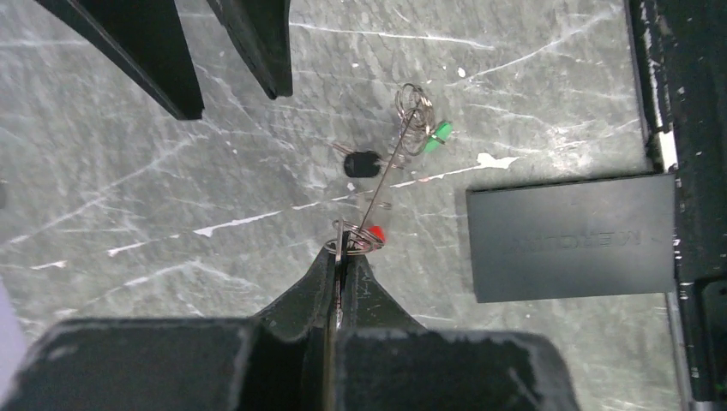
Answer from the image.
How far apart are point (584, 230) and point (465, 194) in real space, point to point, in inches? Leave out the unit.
4.0
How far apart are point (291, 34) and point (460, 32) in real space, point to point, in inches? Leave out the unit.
6.0
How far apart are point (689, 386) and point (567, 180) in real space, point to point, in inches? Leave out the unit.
8.8
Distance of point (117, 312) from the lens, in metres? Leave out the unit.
0.426
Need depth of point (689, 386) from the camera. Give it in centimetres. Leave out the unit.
33.6
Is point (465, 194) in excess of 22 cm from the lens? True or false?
True.
